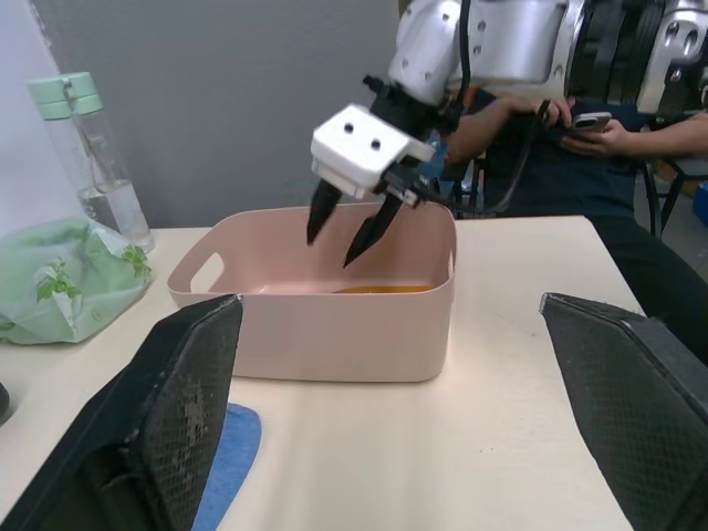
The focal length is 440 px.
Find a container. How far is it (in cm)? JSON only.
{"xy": [269, 253], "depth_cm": 45.3}
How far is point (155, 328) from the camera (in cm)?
7.5
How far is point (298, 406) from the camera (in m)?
0.336
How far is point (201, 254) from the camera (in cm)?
40.5
